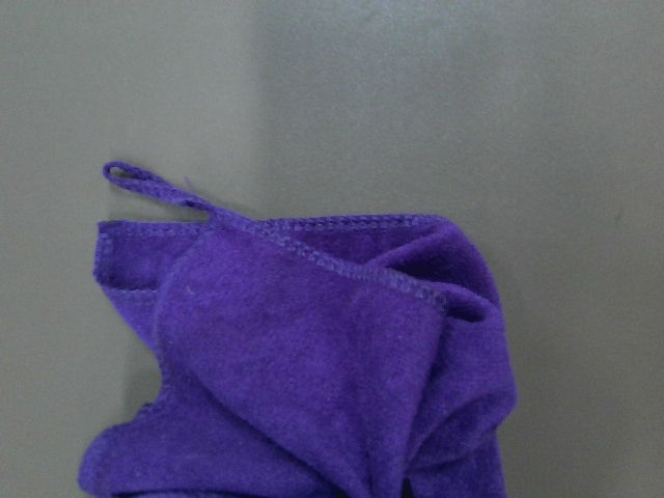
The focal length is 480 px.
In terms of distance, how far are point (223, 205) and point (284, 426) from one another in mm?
86

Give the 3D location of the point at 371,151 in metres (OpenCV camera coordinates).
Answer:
(0.015, -0.036, 0.182)

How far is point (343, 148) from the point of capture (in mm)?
183

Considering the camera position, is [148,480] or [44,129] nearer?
[148,480]

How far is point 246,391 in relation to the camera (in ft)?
0.507

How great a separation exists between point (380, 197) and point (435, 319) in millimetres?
55

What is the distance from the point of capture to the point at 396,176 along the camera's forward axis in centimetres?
18.2

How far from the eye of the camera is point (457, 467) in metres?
0.150

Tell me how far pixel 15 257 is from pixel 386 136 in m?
0.157

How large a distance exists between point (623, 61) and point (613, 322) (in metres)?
0.096

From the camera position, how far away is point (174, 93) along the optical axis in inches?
7.45

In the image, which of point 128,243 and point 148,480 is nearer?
point 148,480

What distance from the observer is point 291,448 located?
14.6cm

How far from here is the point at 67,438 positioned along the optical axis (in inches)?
7.59

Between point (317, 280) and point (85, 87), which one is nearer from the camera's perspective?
point (317, 280)

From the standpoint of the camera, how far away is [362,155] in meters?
0.183

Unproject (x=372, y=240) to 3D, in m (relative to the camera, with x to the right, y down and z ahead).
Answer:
(0.015, -0.003, 0.176)

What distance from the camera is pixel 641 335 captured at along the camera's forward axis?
175mm

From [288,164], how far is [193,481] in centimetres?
11.4

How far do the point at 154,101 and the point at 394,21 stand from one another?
0.323ft

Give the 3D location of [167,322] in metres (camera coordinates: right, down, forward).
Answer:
(-0.059, 0.027, 0.171)
